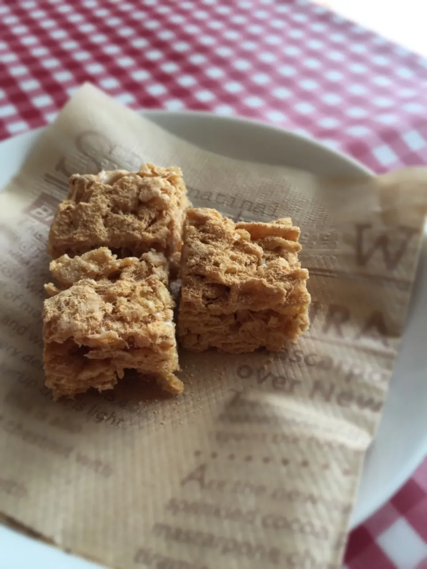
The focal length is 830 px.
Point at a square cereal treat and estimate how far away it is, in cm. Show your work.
Location: (109, 322)
Edges: (70, 395), (145, 253)
Apparent span = √((145 - 70)² + (395 - 253)²) = 161 px
True span ≈ 4.3 cm
Depth = focal length · true span / apparent span = 830 · 4.3 / 161 = 22.2 cm
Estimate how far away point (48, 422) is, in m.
0.219
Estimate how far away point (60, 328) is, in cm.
21.6
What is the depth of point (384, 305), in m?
0.236
